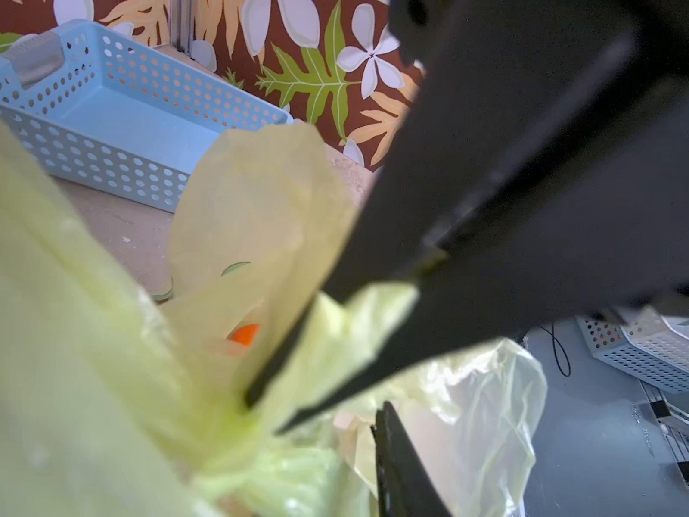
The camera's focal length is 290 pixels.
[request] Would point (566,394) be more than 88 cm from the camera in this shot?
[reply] no
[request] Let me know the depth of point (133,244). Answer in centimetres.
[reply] 34.1
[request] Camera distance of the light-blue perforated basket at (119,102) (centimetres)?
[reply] 44.7
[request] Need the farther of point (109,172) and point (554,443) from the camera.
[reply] point (554,443)
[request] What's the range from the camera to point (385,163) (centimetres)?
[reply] 4.2
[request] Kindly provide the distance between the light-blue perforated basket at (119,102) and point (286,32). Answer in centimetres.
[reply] 34.1
